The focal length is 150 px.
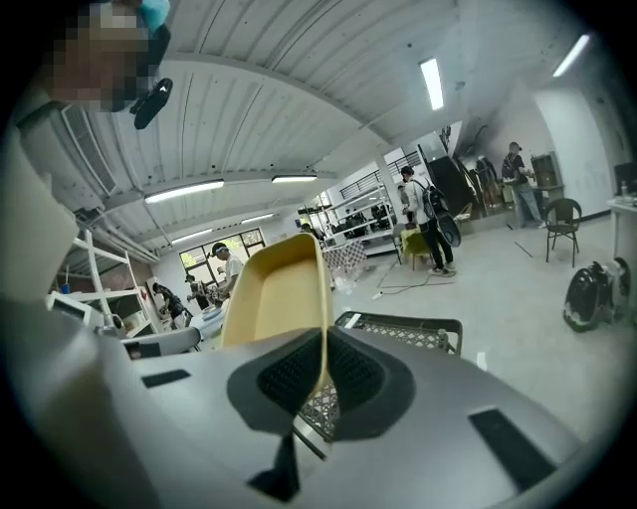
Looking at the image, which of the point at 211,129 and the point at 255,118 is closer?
the point at 211,129

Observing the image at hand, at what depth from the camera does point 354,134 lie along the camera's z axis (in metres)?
2.338

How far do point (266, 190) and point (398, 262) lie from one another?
3813 millimetres

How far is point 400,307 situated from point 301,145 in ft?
10.318

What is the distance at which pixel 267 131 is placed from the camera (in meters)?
1.792

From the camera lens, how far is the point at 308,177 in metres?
3.259

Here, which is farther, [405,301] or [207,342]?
[405,301]

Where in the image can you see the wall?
(565, 139)

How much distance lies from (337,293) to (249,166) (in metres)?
2.997

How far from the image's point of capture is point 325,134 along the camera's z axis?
2.377 meters

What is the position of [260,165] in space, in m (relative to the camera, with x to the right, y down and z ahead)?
(-1.233, -1.713, 2.580)

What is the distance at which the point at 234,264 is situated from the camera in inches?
63.56

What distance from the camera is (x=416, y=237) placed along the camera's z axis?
2200mm

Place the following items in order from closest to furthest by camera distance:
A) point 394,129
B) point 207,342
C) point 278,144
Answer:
point 207,342, point 278,144, point 394,129

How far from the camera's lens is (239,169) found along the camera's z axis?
2.396 metres

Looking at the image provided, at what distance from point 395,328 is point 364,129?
122.72 inches

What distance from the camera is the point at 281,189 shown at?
414.2cm

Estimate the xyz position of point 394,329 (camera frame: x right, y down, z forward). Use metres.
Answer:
(0.323, 0.348, 0.595)
